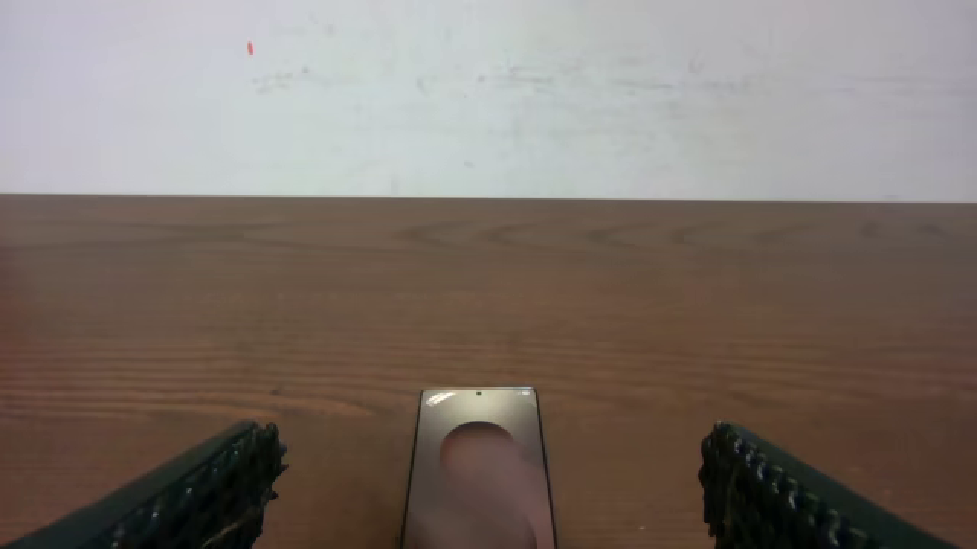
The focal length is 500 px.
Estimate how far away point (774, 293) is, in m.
0.462
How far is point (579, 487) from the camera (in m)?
0.278
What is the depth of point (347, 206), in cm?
58.1
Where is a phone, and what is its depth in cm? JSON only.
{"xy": [480, 504], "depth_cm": 26.7}
